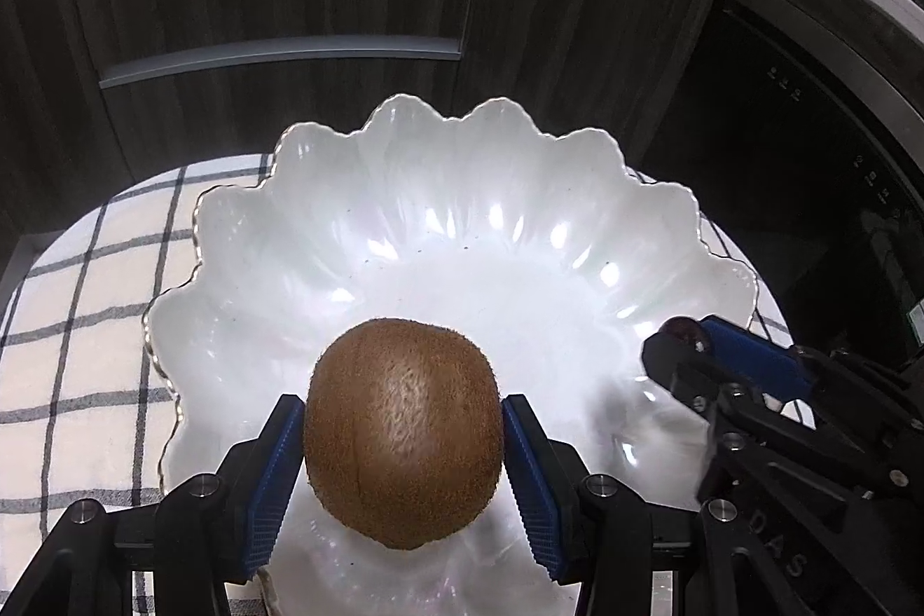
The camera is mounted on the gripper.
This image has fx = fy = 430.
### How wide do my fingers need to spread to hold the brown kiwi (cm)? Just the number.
5.1

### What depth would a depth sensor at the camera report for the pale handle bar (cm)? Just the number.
55.3

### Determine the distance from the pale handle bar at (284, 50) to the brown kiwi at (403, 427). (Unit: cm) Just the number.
62.8

